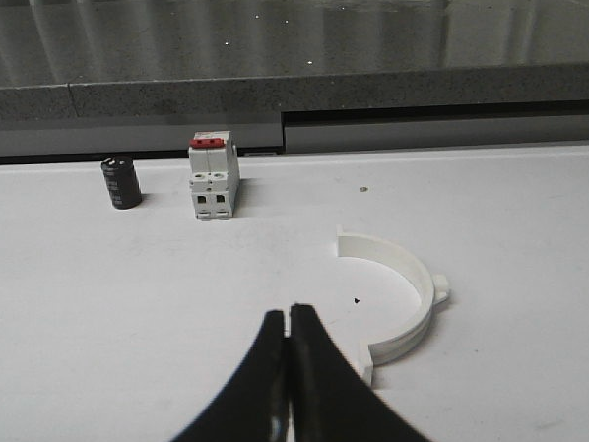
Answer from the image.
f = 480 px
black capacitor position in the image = x=122, y=181
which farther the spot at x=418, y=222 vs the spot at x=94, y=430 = spot at x=418, y=222
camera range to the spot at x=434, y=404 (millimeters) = 288
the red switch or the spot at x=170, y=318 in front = spot at x=170, y=318
